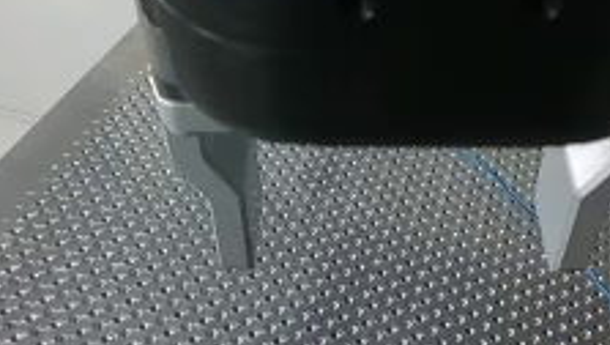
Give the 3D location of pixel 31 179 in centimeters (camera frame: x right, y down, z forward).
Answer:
(-24.2, 0.6, 75.2)

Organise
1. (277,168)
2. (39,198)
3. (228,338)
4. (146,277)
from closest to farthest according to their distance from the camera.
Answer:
1. (228,338)
2. (146,277)
3. (39,198)
4. (277,168)

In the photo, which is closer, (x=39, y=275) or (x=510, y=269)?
(x=39, y=275)

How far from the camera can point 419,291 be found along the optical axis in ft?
2.229

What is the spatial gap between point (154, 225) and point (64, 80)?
4.102 ft

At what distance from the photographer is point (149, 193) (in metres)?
0.751

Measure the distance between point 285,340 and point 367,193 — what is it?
20.0 cm

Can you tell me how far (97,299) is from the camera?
2.116 feet

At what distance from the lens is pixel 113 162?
780 millimetres

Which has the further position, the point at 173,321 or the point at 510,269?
the point at 510,269

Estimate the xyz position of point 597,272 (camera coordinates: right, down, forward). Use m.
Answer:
(0.256, 0.087, 0.714)

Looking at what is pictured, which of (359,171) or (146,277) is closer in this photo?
(146,277)

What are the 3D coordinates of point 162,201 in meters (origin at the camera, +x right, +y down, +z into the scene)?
(-0.126, 0.026, 0.743)

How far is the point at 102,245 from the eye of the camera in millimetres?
693

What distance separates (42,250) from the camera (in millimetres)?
684

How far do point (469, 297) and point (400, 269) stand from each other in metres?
0.062

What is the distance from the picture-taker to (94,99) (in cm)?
85.9

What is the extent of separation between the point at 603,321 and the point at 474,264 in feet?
0.377

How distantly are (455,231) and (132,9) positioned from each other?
1144 millimetres

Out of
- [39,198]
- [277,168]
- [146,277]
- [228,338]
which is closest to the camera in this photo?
[228,338]

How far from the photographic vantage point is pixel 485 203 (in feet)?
2.555

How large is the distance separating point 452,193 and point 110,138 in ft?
1.090

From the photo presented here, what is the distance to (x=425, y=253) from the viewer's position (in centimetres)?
71.7
